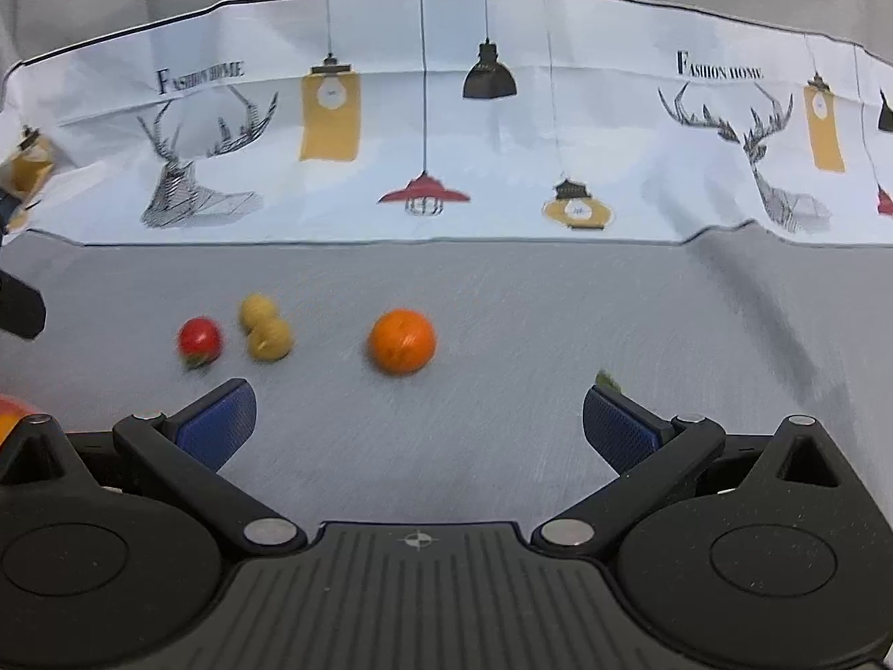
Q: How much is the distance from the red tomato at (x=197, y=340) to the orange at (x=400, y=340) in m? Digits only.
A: 0.132
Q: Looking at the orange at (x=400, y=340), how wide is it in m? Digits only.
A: 0.039
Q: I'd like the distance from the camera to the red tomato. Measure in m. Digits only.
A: 0.300
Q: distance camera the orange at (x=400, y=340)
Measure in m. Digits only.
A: 0.288
